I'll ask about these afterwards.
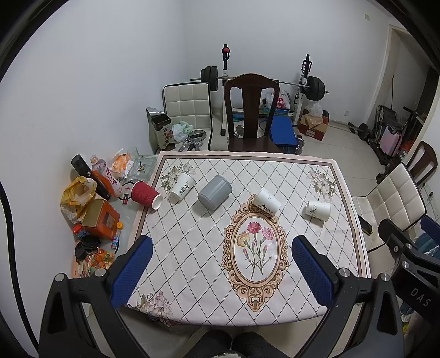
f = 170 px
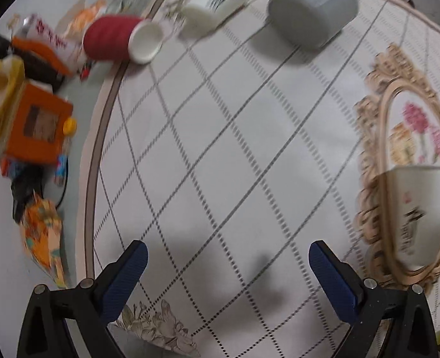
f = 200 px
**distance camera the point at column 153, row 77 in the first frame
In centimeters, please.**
101.8 cm, roughly.

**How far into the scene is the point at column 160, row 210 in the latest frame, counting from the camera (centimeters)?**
The point at column 160, row 210 in the latest frame sits about 20.4 cm away.

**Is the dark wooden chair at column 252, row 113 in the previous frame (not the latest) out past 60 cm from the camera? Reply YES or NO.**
YES

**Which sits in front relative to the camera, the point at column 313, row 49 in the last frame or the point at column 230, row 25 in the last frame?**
Going with the point at column 313, row 49 in the last frame.

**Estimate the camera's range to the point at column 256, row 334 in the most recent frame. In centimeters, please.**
The camera is 16.1 cm from the point at column 256, row 334 in the most recent frame.

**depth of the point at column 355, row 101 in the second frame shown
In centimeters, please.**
It's roughly 17.0 cm from the lens.

